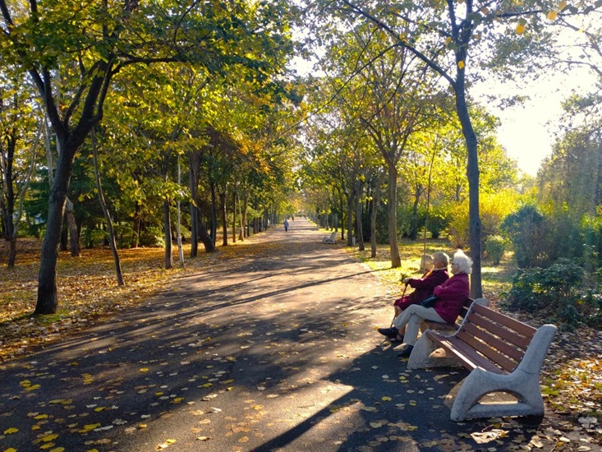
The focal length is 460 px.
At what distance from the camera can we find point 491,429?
13.2 feet

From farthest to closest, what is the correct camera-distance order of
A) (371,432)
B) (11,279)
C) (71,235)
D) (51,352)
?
(71,235) → (11,279) → (51,352) → (371,432)

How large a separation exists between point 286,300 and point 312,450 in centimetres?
719

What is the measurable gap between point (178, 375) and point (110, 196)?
915 inches

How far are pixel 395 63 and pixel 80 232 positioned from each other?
82.5 ft

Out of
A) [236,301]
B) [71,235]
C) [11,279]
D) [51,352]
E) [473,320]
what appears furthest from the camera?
[71,235]

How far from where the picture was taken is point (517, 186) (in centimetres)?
7390

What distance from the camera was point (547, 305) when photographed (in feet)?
29.9

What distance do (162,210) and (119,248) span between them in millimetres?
4411

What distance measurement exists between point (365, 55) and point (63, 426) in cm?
1383

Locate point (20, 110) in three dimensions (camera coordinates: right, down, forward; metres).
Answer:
(-7.37, -3.04, 12.17)

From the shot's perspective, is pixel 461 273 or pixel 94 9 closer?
pixel 461 273

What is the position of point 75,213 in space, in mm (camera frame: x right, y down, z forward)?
(-13230, -747, 27192)

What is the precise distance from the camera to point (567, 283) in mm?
8647

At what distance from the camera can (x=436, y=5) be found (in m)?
9.48

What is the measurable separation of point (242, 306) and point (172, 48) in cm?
536

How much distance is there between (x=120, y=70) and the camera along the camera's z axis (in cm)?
1030

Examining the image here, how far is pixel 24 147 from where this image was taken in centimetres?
2462

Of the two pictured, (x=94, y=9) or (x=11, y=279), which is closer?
(x=94, y=9)

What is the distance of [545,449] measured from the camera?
3.65 m

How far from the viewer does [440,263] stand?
6826 millimetres

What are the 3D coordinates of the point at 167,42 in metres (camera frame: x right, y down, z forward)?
(-2.31, -3.16, 7.98)

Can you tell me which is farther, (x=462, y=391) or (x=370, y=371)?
(x=370, y=371)
